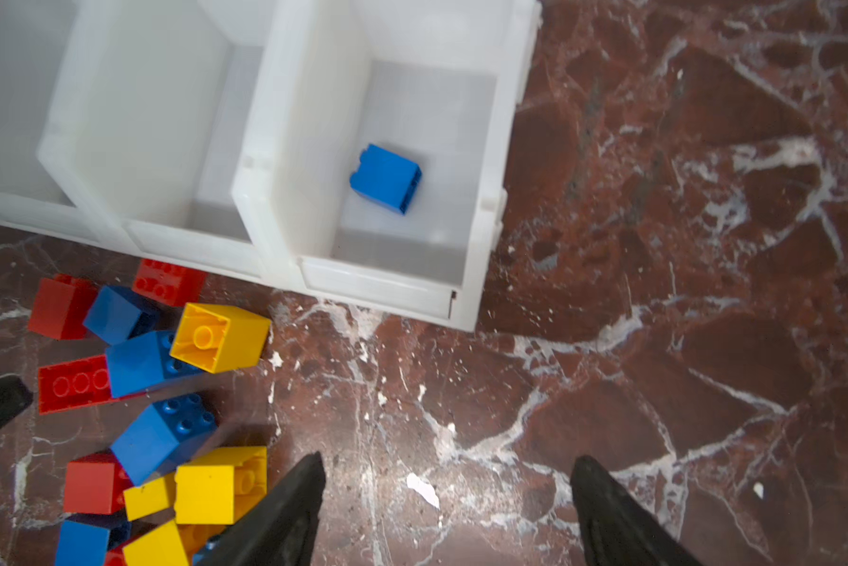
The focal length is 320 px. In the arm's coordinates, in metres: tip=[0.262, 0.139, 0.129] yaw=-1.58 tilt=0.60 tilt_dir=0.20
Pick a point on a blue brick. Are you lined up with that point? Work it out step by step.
Blue brick: at (168, 431)
Going straight down, the gripper lands at: (466, 389)
Gap right in the picture ≈ -0.188 m
Gap up in the picture ≈ -0.023 m
Picture right, in the arm's axes = (cos(yaw), sin(yaw)) = (cos(-1.58), sin(-1.58)) = (-0.009, -1.000)
Picture up, in the arm's axes = (-sin(yaw), cos(yaw)) = (1.000, -0.009)
Move = gap right × picture right + gap up × picture up = -0.188 × (-0.009, -1.000) + (-0.023) × (1.000, -0.009) = (-0.021, 0.188) m
New position = tip + move = (0.262, 0.139) + (-0.021, 0.188) = (0.241, 0.327) m
Distance to move = √((-0.021)² + 0.188²) = 0.189 m
Lined up (within 0.02 m)? 0.189 ≥ 0.02, so no
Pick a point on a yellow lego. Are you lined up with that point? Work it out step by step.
Yellow lego: at (223, 335)
Going straight down, the gripper lands at: (466, 389)
Gap right in the picture ≈ -0.144 m
Gap up in the picture ≈ 0.035 m
Picture right, in the arm's axes = (cos(yaw), sin(yaw)) = (cos(-1.58), sin(-1.58)) = (-0.009, -1.000)
Picture up, in the arm's axes = (-sin(yaw), cos(yaw)) = (1.000, -0.009)
Move = gap right × picture right + gap up × picture up = -0.144 × (-0.009, -1.000) + 0.035 × (1.000, -0.009) = (0.036, 0.144) m
New position = tip + move = (0.262, 0.139) + (0.036, 0.144) = (0.298, 0.283) m
Distance to move = √(0.036² + 0.144²) = 0.148 m
Lined up (within 0.02 m)? 0.148 ≥ 0.02, so no
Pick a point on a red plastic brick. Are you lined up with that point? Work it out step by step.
Red plastic brick: at (64, 297)
Going straight down, the gripper lands at: (466, 389)
Gap right in the picture ≈ -0.302 m
Gap up in the picture ≈ 0.060 m
Picture right, in the arm's axes = (cos(yaw), sin(yaw)) = (cos(-1.58), sin(-1.58)) = (-0.009, -1.000)
Picture up, in the arm's axes = (-sin(yaw), cos(yaw)) = (1.000, -0.009)
Move = gap right × picture right + gap up × picture up = -0.302 × (-0.009, -1.000) + 0.060 × (1.000, -0.009) = (0.063, 0.301) m
New position = tip + move = (0.262, 0.139) + (0.063, 0.301) = (0.325, 0.440) m
Distance to move = √(0.063² + 0.301²) = 0.308 m
Lined up (within 0.02 m)? 0.308 ≥ 0.02, so no
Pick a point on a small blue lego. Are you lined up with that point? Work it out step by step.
Small blue lego: at (387, 176)
Going straight down, the gripper lands at: (466, 389)
Gap right in the picture ≈ -0.050 m
Gap up in the picture ≈ 0.133 m
Picture right, in the arm's axes = (cos(yaw), sin(yaw)) = (cos(-1.58), sin(-1.58)) = (-0.009, -1.000)
Picture up, in the arm's axes = (-sin(yaw), cos(yaw)) = (1.000, -0.009)
Move = gap right × picture right + gap up × picture up = -0.050 × (-0.009, -1.000) + 0.133 × (1.000, -0.009) = (0.133, 0.049) m
New position = tip + move = (0.262, 0.139) + (0.133, 0.049) = (0.395, 0.188) m
Distance to move = √(0.133² + 0.049²) = 0.142 m
Lined up (within 0.02 m)? 0.142 ≥ 0.02, so no
